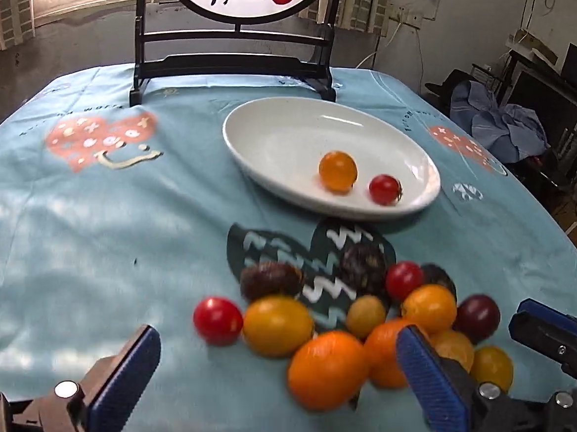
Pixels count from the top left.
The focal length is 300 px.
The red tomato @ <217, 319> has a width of 0.030 metres.
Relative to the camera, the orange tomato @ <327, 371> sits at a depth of 0.140 metres.
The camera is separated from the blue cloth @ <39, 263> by 0.190 metres.
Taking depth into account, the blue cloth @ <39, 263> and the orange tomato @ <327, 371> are 0.228 metres apart.
